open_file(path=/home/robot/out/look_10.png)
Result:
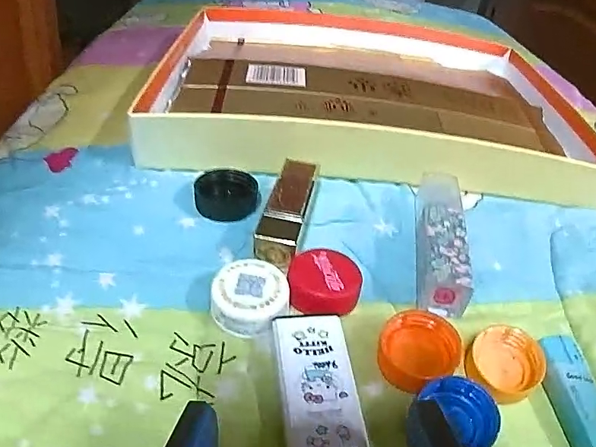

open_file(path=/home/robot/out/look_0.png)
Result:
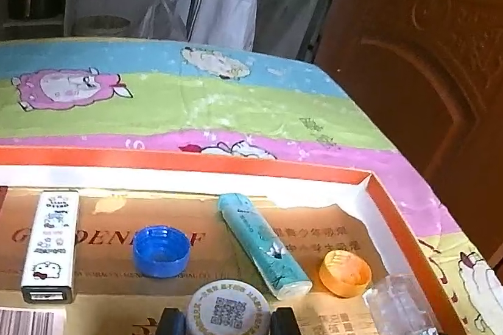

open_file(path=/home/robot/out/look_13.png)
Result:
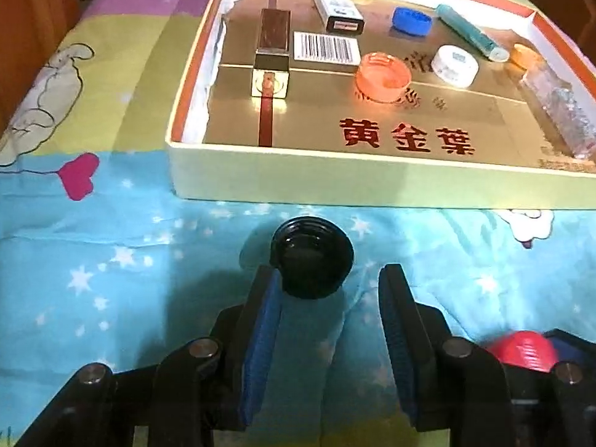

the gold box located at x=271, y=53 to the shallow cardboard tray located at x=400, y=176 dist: 9.5 cm.
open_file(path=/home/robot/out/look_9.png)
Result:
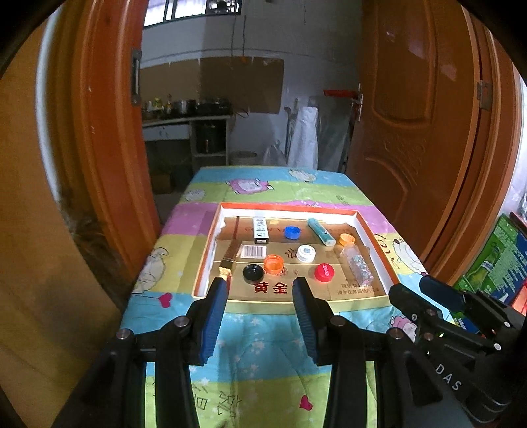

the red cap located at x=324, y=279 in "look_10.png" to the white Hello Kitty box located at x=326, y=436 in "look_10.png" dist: 6.4 cm.
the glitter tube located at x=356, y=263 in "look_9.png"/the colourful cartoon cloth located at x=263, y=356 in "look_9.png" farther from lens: The glitter tube.
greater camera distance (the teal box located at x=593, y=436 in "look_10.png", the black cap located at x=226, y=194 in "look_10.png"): The black cap.
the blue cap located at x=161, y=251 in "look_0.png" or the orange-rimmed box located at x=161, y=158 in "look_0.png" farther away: The orange-rimmed box.
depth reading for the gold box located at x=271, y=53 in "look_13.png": 18.6 cm.
